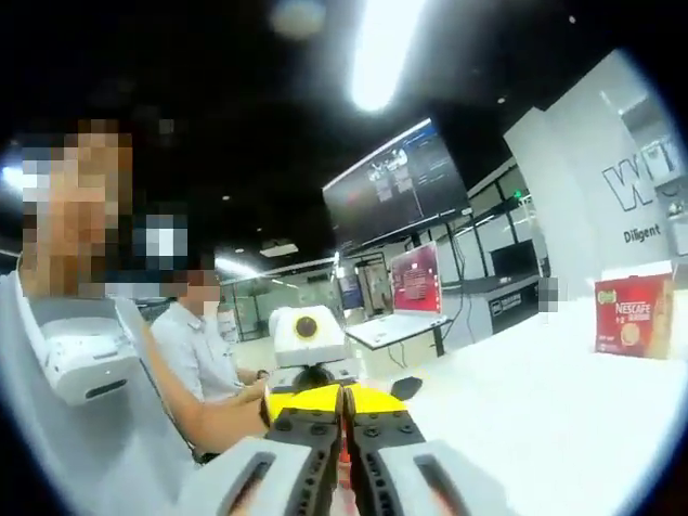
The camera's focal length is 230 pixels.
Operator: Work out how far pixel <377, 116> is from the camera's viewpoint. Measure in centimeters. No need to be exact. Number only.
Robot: 201
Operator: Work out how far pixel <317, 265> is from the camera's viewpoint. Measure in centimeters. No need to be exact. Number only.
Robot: 506
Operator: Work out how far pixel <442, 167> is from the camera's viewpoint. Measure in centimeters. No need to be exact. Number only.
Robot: 62
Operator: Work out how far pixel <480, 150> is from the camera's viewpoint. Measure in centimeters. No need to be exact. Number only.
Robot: 264
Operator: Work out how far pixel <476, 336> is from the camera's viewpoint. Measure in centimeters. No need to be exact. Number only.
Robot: 199
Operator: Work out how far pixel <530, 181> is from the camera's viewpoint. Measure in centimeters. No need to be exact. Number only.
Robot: 194
